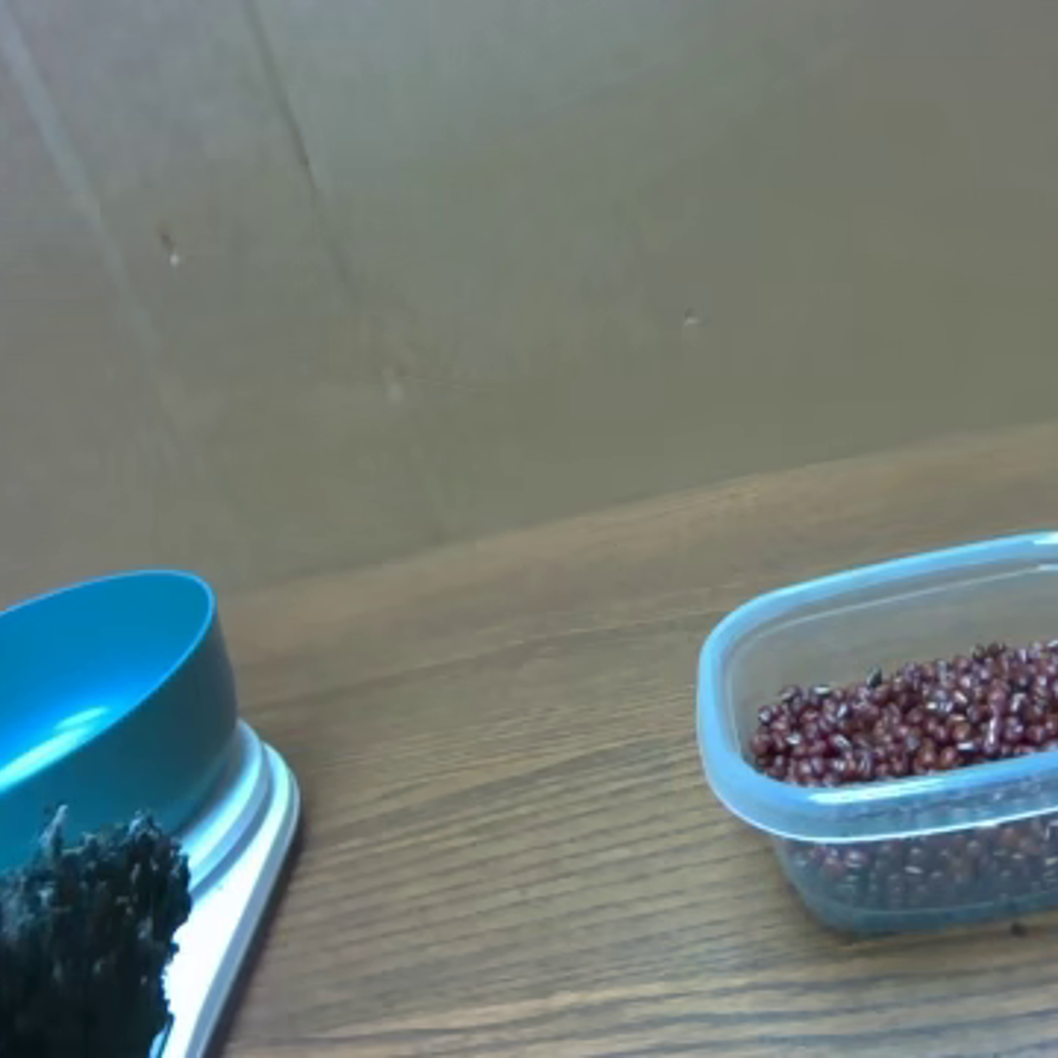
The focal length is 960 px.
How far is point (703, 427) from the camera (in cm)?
61.6
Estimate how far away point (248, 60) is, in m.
0.52
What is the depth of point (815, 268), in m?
0.57
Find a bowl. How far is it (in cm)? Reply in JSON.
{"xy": [994, 839], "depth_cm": 26.1}
